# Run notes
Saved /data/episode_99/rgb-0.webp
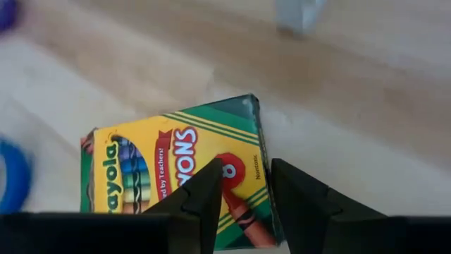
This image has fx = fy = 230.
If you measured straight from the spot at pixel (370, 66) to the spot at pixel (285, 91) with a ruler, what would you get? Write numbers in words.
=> Four centimetres
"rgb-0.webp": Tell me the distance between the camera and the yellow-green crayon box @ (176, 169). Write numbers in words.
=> Eleven centimetres
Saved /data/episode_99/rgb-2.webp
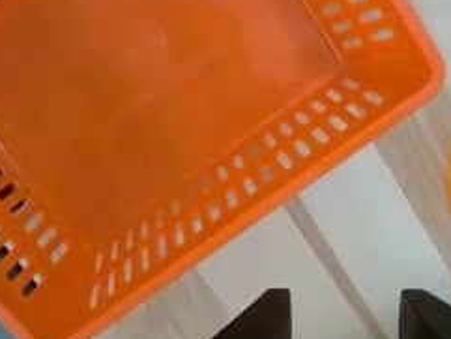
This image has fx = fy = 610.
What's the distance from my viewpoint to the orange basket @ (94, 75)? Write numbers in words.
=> Twenty-three centimetres
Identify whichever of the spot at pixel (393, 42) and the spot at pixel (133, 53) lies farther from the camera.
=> The spot at pixel (133, 53)
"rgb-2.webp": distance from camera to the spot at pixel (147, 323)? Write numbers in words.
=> Twenty-five centimetres
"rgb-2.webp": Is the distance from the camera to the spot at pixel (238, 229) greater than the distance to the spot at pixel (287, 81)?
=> No
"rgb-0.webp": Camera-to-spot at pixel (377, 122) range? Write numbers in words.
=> Ten centimetres
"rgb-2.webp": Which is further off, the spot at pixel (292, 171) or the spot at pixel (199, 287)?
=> The spot at pixel (199, 287)
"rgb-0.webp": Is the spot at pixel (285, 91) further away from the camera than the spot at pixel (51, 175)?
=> No
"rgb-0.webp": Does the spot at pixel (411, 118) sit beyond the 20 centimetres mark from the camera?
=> No
